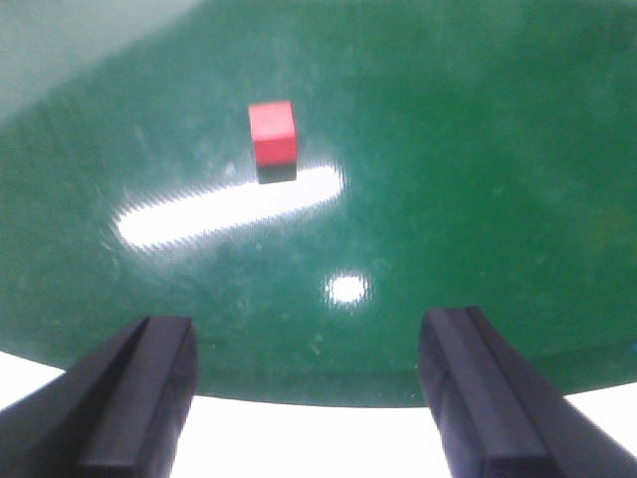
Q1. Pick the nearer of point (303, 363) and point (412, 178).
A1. point (303, 363)

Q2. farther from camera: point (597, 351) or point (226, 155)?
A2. point (226, 155)

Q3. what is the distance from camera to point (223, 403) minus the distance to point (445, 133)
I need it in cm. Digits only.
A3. -16.2

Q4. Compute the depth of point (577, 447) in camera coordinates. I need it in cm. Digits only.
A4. 7.1

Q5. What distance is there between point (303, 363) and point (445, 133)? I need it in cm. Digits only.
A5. 23.7

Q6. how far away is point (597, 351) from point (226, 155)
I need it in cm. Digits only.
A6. 31.3

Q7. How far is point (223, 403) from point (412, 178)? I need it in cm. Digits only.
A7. 23.3

